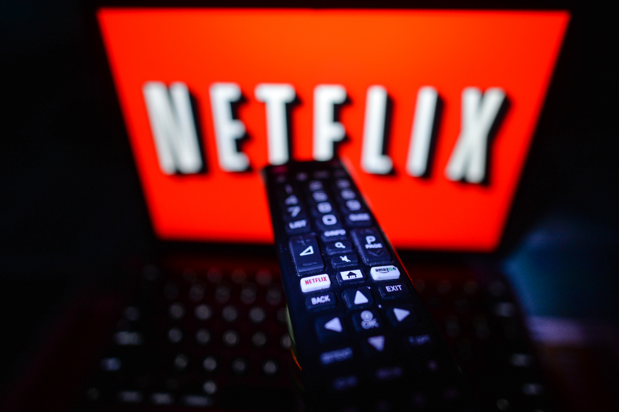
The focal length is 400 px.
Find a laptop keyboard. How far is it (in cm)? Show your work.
Location: (254, 357)
Edges: (106, 345), (525, 338)
Apparent size = sqrt((525 - 106)^2 + (345 - 338)^2) = 419 px
Real size ≈ 26.6 cm
Distance = focal length * real size / apparent size = 400 * 26.6 / 419 = 25.4 cm
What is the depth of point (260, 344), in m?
0.255
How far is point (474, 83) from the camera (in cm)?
25.3
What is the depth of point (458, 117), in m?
0.264
